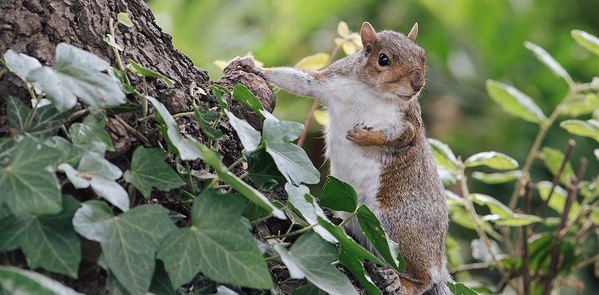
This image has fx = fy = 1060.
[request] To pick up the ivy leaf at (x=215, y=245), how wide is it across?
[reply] I'd put it at 0.07 m.
